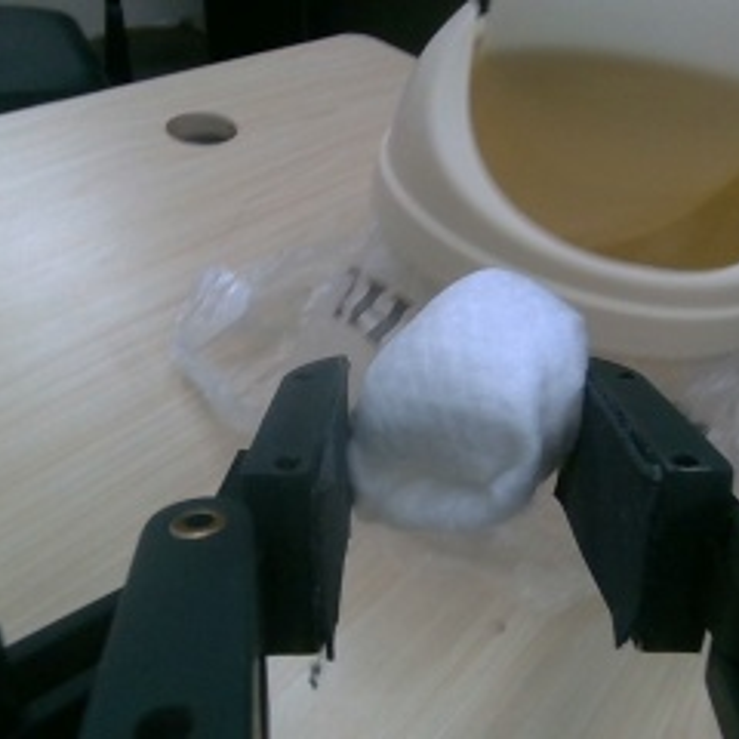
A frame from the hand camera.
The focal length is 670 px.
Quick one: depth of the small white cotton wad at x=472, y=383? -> Approximately 8.8 cm.
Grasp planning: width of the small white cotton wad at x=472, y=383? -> My estimate is 3.1 cm.
